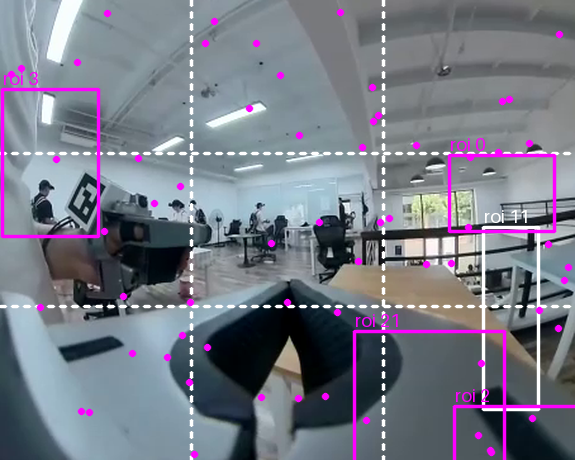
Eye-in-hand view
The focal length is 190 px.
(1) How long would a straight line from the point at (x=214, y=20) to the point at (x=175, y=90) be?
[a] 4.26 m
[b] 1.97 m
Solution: [b] 1.97 m
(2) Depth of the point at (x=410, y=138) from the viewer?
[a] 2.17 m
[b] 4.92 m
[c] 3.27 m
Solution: [b] 4.92 m
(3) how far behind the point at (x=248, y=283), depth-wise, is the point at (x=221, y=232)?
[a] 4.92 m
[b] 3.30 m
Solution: [b] 3.30 m
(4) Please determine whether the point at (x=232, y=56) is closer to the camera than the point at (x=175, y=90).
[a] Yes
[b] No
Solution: [a] Yes
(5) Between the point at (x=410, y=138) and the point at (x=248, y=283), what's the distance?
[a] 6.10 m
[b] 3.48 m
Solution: [a] 6.10 m
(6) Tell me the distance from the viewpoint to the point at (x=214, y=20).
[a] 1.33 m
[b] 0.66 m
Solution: [a] 1.33 m
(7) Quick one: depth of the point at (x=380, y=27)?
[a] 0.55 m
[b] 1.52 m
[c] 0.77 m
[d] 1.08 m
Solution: [b] 1.52 m
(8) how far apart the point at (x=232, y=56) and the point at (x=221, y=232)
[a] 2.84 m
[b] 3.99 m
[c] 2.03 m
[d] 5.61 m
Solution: [d] 5.61 m
